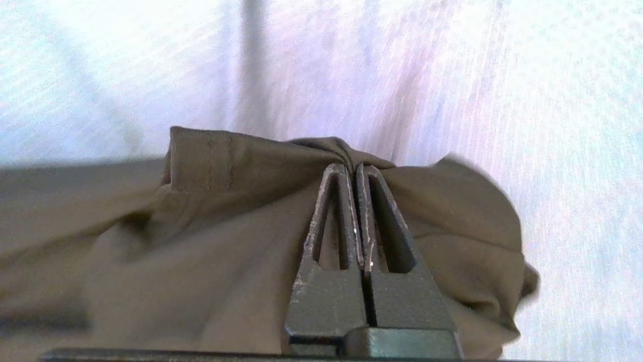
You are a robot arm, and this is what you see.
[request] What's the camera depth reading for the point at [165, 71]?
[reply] 9.6 in
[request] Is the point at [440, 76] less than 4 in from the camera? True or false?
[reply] false
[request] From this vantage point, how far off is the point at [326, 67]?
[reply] 9.0 in
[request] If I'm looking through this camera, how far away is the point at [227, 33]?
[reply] 9.3 in
